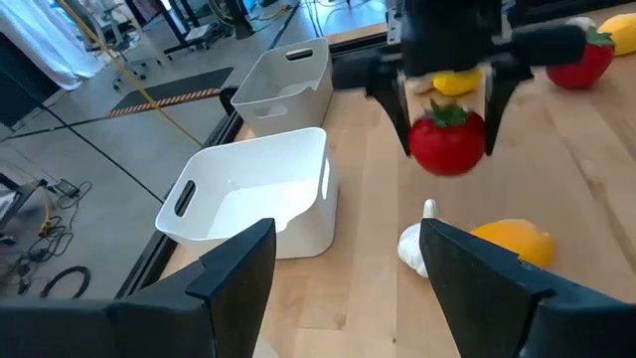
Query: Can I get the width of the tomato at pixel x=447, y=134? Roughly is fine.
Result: roughly 6 cm
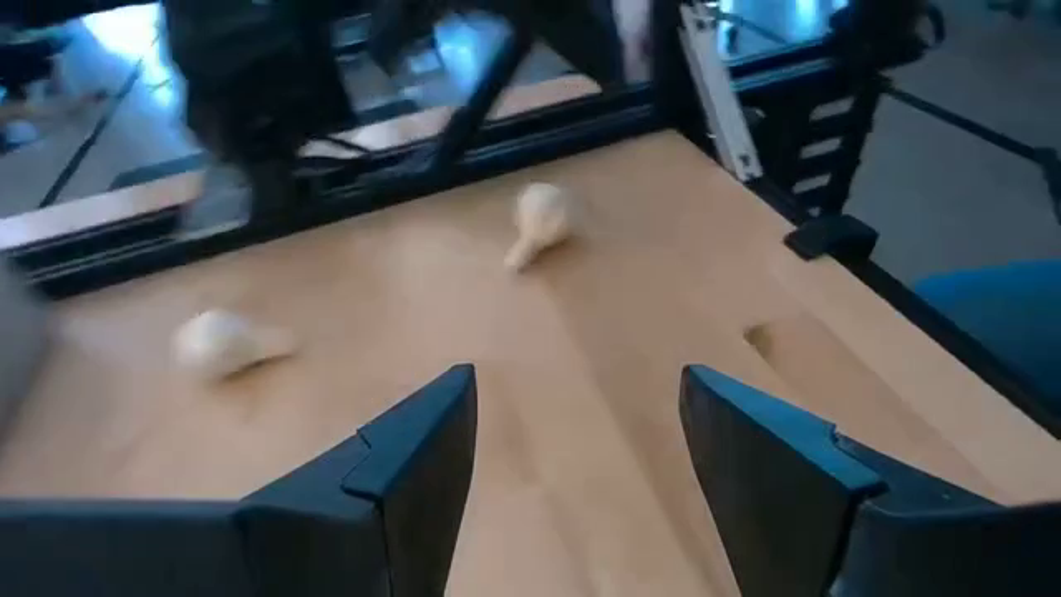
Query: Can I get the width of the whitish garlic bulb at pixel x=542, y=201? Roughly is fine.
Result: roughly 4 cm
